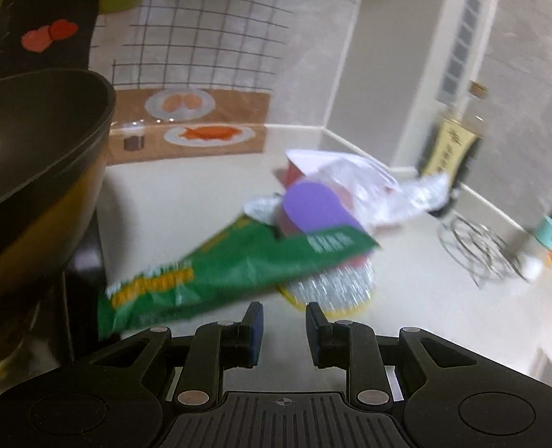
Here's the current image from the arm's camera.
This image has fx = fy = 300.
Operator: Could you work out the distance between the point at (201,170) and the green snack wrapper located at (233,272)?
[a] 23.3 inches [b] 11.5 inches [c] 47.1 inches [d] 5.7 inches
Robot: [b]
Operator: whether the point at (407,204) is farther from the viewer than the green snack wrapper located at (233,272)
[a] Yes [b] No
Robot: [a]
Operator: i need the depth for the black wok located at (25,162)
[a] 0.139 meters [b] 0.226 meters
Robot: [b]
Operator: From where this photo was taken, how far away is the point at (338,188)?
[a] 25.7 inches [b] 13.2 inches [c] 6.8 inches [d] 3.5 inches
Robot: [b]
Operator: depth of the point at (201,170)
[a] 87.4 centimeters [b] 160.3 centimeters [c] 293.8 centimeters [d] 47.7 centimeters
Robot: [d]
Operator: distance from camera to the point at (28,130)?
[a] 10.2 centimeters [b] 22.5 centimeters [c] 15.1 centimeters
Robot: [b]
